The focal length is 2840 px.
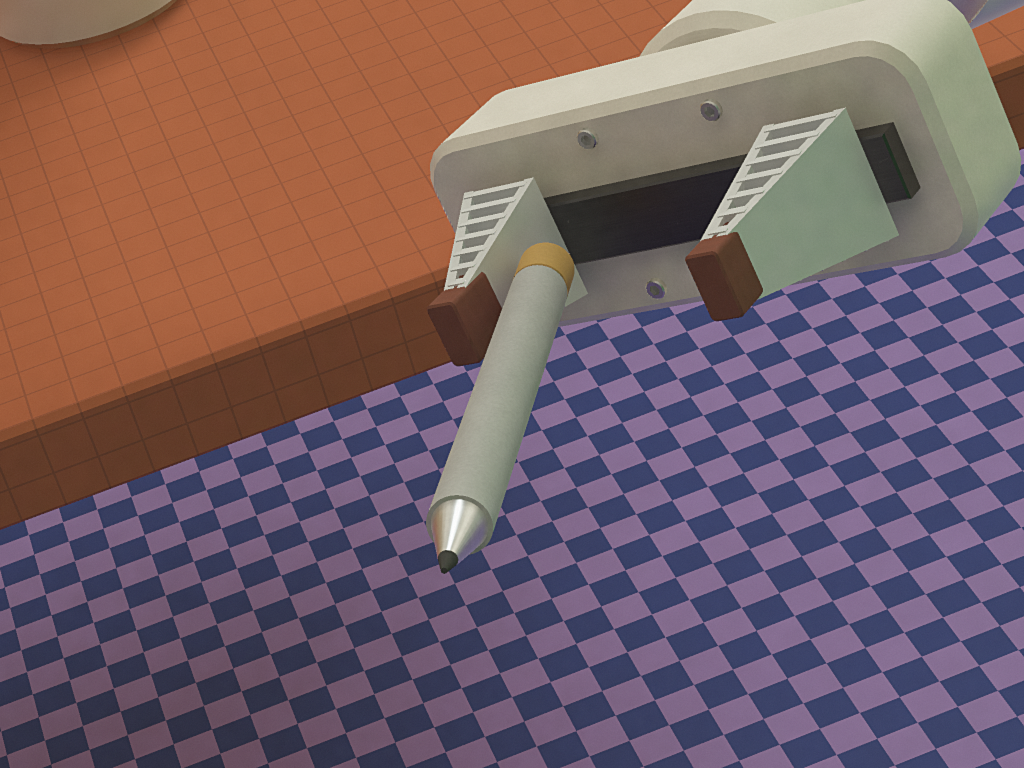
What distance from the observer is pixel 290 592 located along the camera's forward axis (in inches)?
83.08

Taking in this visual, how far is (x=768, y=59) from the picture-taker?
0.608 metres

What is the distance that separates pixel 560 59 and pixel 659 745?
106.7 cm

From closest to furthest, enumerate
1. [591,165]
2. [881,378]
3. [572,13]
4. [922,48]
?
[922,48] → [591,165] → [572,13] → [881,378]

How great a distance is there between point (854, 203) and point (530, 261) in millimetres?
74

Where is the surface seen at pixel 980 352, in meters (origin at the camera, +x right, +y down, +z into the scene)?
(0.356, -0.024, 2.155)

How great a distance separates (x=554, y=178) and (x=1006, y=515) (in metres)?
1.391

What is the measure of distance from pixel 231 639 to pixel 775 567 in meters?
0.403

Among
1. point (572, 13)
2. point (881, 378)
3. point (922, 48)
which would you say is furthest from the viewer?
point (881, 378)

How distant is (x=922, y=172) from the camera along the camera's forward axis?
59.8cm

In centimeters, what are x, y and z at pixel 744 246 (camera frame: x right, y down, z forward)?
(4.7, -2.8, 58.0)

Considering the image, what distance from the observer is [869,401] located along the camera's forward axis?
2.137 m

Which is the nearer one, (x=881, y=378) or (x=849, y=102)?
(x=849, y=102)

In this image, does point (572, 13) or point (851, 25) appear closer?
point (851, 25)

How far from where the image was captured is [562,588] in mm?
2040

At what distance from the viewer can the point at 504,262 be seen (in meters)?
0.632

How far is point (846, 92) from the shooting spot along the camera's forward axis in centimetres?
59.7

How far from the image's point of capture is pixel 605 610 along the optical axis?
2.008m

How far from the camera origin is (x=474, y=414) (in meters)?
0.552

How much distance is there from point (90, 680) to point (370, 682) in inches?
8.75

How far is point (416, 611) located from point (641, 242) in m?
1.435

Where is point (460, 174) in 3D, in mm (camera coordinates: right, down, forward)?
(-12, -49, 663)
